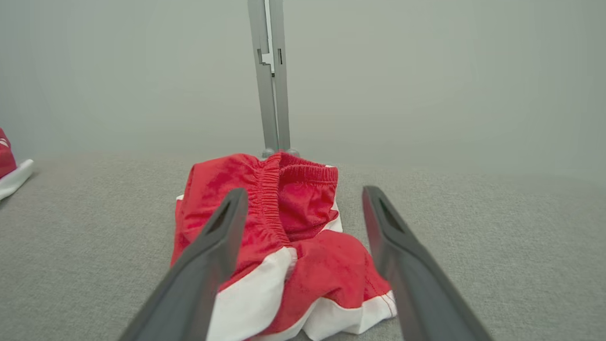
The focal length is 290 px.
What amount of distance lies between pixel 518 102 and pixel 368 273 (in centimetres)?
63.7

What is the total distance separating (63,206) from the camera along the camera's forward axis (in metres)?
0.349

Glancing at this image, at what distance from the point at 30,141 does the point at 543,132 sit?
1.519 m

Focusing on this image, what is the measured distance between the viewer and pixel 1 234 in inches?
12.01

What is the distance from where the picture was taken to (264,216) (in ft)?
0.728

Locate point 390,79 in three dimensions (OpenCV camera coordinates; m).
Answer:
(0.201, -0.208, 0.664)

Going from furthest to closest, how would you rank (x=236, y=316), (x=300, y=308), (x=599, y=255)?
(x=599, y=255)
(x=300, y=308)
(x=236, y=316)

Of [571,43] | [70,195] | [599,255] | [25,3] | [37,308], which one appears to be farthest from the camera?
[25,3]

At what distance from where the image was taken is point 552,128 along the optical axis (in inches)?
25.77

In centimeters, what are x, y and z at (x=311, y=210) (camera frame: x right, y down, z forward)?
(0.8, 3.9, 27.5)

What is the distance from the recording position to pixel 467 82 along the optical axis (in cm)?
64.0

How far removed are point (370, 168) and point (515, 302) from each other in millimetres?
237

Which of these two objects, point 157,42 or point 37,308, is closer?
point 37,308

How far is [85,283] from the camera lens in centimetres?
24.5

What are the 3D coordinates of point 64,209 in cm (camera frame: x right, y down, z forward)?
(-29.9, 4.9, 34.4)

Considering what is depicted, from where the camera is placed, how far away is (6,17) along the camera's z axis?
0.731 m

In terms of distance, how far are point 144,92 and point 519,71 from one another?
917mm

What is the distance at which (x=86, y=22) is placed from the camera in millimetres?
710

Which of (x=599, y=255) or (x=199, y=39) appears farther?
(x=199, y=39)

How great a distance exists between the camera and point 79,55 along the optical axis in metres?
0.755

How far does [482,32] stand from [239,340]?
0.705 metres

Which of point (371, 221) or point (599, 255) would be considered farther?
point (599, 255)

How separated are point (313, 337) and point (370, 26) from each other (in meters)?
0.616
